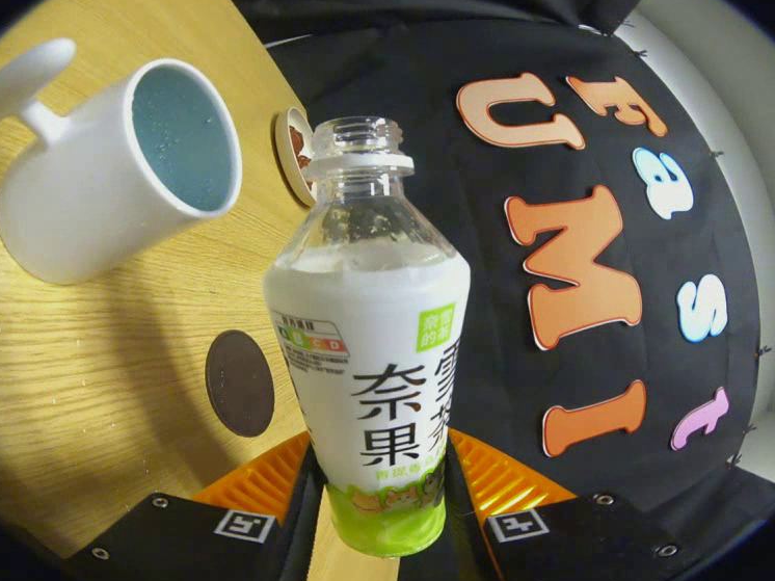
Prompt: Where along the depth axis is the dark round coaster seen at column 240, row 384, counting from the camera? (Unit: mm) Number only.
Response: 255

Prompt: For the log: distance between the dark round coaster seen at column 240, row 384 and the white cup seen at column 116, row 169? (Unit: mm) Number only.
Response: 236

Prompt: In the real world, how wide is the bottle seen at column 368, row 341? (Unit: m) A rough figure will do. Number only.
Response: 0.05

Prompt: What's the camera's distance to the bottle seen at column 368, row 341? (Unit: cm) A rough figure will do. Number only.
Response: 8

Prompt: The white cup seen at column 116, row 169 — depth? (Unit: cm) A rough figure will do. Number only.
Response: 6

